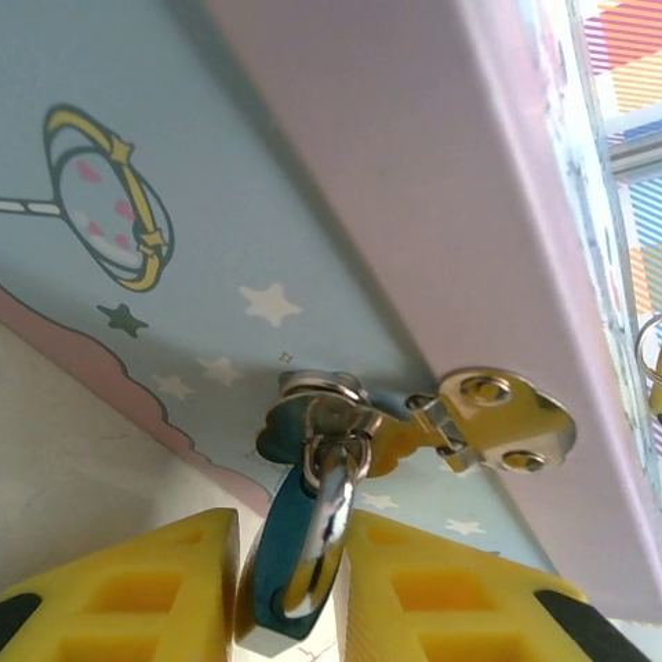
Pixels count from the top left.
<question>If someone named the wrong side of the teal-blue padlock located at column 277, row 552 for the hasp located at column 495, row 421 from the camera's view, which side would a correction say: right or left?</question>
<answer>right</answer>
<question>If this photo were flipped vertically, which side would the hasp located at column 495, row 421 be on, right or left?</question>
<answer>right</answer>
